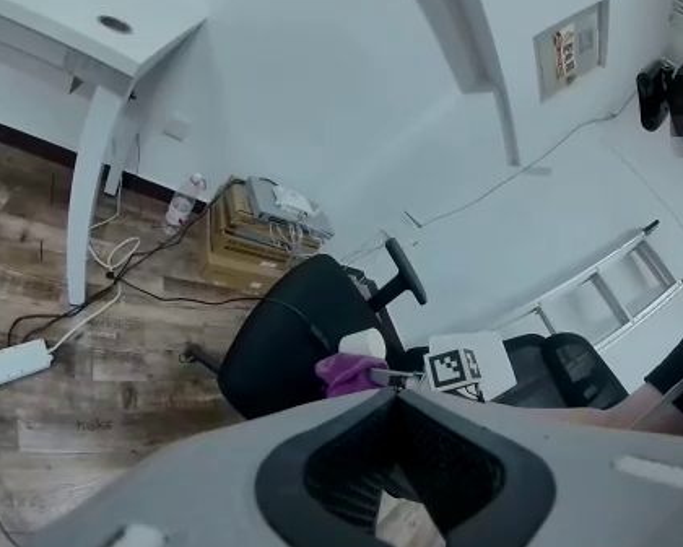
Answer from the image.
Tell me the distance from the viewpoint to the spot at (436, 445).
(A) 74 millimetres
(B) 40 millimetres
(A)
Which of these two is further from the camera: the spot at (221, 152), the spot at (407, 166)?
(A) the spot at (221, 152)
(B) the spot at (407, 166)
(B)
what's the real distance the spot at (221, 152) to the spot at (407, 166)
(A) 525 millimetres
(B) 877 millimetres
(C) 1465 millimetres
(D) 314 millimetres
(B)
